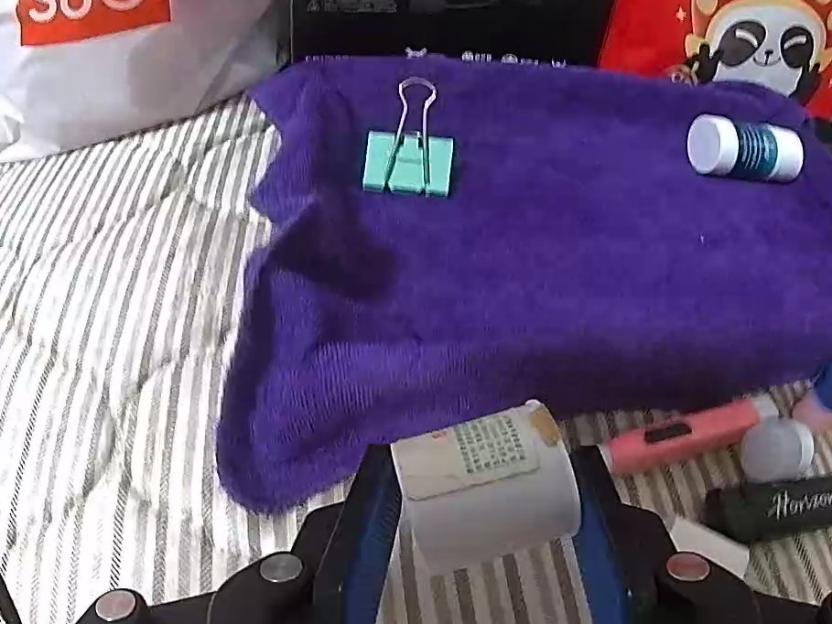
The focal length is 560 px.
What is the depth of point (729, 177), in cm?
32.3
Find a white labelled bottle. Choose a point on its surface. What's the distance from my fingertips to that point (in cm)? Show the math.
Where the fingertips would meet: at (480, 464), depth ≈ 13.1 cm
White labelled bottle: at (491, 491), depth ≈ 10.1 cm
Forward = object depth - fingertip depth = 10.1 - 13.1 = -3.0 cm
Right of the fingertips ≈ 0.2 cm
Down from the fingertips ≈ -0.3 cm
Straight-line distance = sqrt(forward^2 + right^2 + down^2) = sqrt((-3.0)^2 + 0.2^2 + (-0.3)^2) = 3.0 cm
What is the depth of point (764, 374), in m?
0.207
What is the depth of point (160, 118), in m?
0.276
